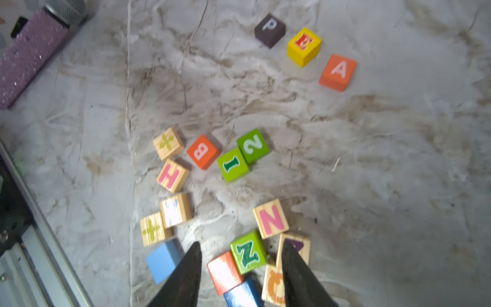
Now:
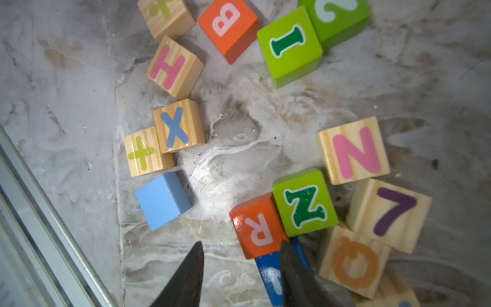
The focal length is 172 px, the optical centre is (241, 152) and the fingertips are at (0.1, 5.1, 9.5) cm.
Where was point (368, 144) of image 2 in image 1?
[276, 214]
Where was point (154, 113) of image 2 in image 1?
[160, 203]
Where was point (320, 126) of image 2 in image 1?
[256, 203]
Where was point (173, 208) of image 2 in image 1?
[171, 265]
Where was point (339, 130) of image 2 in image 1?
[262, 207]
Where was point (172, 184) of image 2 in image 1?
[170, 248]
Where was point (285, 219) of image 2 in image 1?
[238, 263]
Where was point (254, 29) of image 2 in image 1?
[215, 155]
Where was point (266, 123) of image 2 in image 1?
[227, 203]
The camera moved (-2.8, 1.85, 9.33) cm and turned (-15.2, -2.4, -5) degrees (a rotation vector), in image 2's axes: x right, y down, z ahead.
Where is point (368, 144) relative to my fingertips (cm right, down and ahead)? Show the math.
Same point in image 1: (276, 214)
Lens distortion: small
Corrected for the turn = (276, 214) rotated by (15.2, 2.4, 5) degrees = (278, 169)
Shift in x = 278 − 368 = -90 px
Pixels from centre = 278 − 241 = 37 px
Depth = (focal length × move right − pixels from centre × move ahead) / shift = (172 × (-2.8) − 37 × 9.33) / (-90) = (-481.6 − 345.21) / (-90) = -826.81 / (-90) = 9.2 cm
Right of the camera = (x − centre x) × depth / focal length = (368 − 241) × 9.2 / 172 = 6.8 cm
Down from the camera = (y − centre y) × depth / focal length = (144 − 152) × 9.2 / 172 = -0.4 cm
From the fingertips = (right, down, depth) − fingertips = (6.8, -0.4, 9.2) − (0.1, 5.1, 9.5) = (6.7, -5.5, -0.3) cm
Between the fingers? no
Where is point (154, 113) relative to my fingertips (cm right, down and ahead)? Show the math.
Same point in image 1: (160, 203)
Lens distortion: small, but non-square pixels can throw off triangulation
Depth by eye ≈ 12.3 cm
Right of the camera ≈ -6.2 cm
Down from the camera ≈ -2.6 cm
From the fingertips = (right, down, depth) − fingertips = (-6.2, -2.6, 12.3) − (0.1, 5.1, 9.5) = (-6.3, -7.7, 2.8) cm
Between the fingers? no
